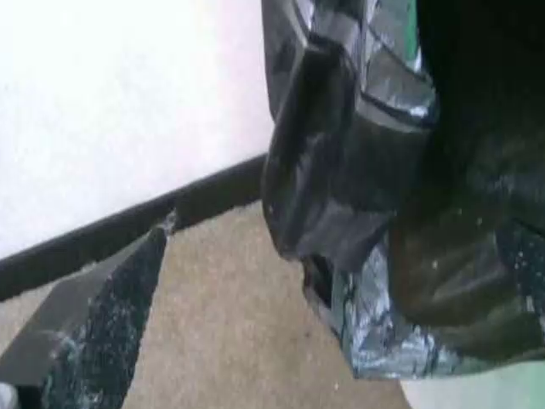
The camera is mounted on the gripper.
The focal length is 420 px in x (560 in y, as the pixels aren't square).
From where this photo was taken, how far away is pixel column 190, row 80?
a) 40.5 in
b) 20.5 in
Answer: b
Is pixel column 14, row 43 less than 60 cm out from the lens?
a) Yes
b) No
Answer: a
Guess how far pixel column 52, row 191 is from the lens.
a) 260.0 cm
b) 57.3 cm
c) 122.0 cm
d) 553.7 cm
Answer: b
